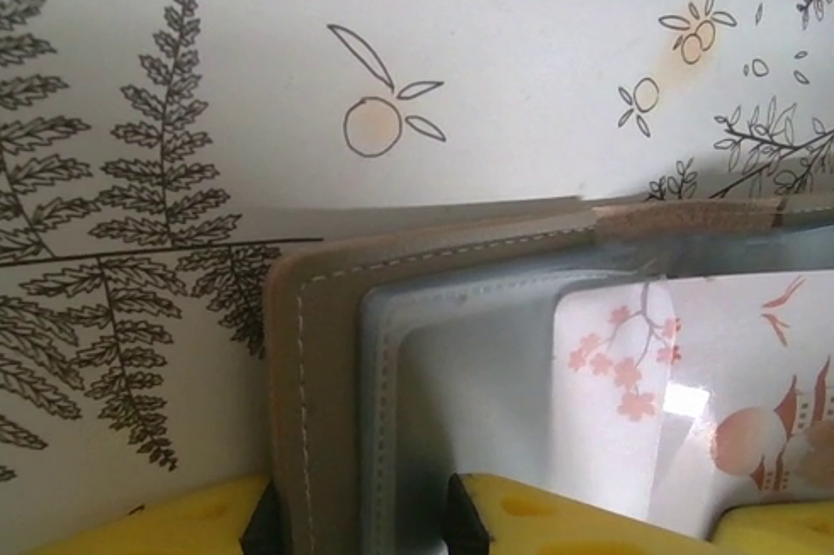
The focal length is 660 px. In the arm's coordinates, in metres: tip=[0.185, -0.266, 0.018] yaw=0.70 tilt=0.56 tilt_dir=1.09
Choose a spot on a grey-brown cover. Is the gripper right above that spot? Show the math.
Grey-brown cover: at (325, 364)
Where the gripper would land: (368, 502)
Offset right in the image ~ -0.007 m
Offset up in the image ~ 0.023 m
Image right, in the arm's axes = (cos(yaw), sin(yaw)) = (cos(0.70), sin(0.70)) = (0.765, 0.644)
Image up, in the arm's axes = (-sin(yaw), cos(yaw)) = (-0.644, 0.765)
Move = offset right * image right + offset up * image up = -0.007 * (0.765, 0.644) + 0.023 * (-0.644, 0.765) = (-0.020, 0.013) m
New position = tip + move = (0.185, -0.266) + (-0.020, 0.013) = (0.165, -0.253) m
Length of the move = sqrt((-0.020)**2 + 0.013**2) = 0.024 m
Lined up (within 0.02 m)? 0.024 >= 0.02, so no
